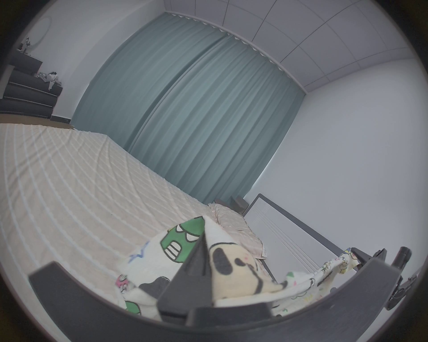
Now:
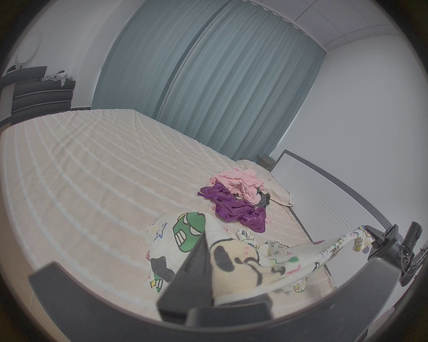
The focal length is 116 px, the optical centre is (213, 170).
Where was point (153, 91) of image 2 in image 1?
[131, 119]
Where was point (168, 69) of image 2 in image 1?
[150, 99]
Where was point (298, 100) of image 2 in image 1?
[275, 142]
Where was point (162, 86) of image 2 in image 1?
[141, 115]
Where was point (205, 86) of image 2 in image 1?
[183, 122]
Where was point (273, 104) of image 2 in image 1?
[250, 146]
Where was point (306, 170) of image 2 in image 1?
[280, 219]
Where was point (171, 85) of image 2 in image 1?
[150, 116]
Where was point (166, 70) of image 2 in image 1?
[148, 99]
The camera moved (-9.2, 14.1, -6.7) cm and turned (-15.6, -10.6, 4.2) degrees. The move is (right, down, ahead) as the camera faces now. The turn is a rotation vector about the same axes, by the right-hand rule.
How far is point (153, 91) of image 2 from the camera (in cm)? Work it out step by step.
In image 1: (131, 119)
Lens distortion: too large to triangulate
Depth ≈ 131.5 cm
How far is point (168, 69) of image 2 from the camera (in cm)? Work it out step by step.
In image 1: (150, 99)
Lens distortion: too large to triangulate
Depth ≈ 119.1 cm
